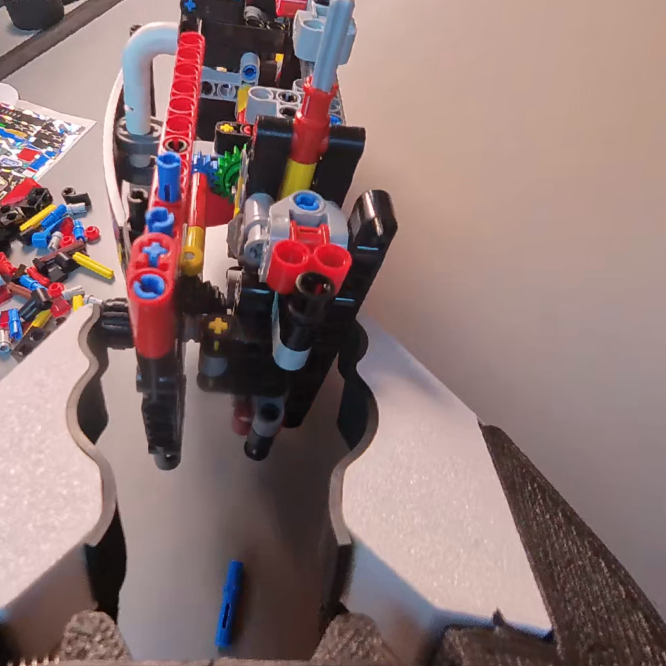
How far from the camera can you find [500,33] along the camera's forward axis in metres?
0.360

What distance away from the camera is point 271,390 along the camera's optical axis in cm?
12.7

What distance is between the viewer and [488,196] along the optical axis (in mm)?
269

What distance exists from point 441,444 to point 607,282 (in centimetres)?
17.5

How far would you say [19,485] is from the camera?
0.069 meters

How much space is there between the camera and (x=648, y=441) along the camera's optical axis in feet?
0.642

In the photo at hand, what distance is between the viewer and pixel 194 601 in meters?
0.150

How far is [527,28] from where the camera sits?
36.2 cm

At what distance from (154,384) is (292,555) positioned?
91 mm

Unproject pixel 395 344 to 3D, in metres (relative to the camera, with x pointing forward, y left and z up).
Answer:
(0.119, -0.012, -0.003)

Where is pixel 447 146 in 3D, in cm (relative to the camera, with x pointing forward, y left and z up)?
(29.0, -5.5, 9.6)

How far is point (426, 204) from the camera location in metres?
0.264

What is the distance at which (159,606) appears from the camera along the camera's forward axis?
0.148 metres

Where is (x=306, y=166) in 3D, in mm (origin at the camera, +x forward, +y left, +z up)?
(118, 8, 37)
